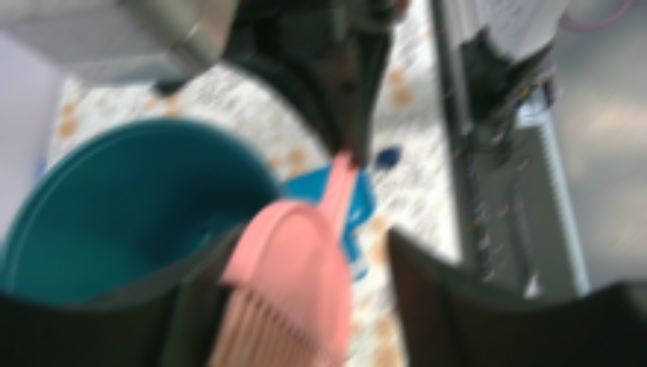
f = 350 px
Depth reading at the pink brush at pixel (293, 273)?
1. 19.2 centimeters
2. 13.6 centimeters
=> 2
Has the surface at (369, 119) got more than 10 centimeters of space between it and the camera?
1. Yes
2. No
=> 1
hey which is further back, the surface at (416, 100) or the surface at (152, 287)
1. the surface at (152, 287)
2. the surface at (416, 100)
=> 2
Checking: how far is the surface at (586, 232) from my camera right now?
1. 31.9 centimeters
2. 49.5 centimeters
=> 2
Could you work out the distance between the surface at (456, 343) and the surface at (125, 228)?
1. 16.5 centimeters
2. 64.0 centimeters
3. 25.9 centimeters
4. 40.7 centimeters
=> 4
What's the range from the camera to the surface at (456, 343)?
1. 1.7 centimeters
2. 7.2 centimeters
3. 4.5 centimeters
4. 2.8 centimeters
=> 2
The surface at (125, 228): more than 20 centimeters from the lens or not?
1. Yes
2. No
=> 1
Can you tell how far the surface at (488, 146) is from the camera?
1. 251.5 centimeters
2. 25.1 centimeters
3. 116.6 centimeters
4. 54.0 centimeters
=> 4
